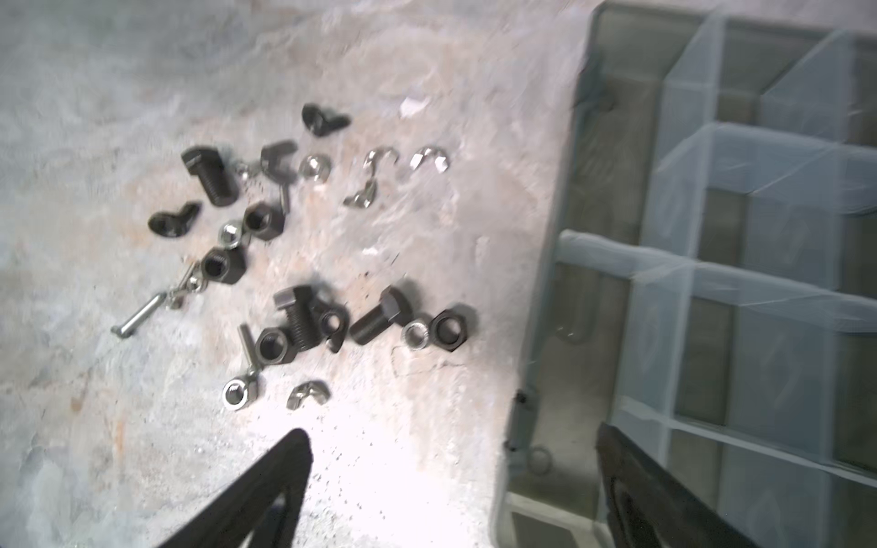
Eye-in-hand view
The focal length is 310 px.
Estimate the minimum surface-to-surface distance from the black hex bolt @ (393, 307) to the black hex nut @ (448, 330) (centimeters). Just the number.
1.5
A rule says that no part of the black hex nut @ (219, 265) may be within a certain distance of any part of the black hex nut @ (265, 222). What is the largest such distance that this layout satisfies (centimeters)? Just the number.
1.5
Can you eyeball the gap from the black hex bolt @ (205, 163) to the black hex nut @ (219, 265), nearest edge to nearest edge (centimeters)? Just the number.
3.2
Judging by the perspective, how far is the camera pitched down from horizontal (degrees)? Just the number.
78
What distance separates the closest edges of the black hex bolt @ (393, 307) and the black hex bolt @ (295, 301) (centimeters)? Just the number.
2.2
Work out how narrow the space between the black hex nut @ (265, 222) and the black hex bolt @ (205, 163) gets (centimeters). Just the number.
1.8
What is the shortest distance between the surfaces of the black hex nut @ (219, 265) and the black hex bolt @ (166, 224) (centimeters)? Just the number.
3.0
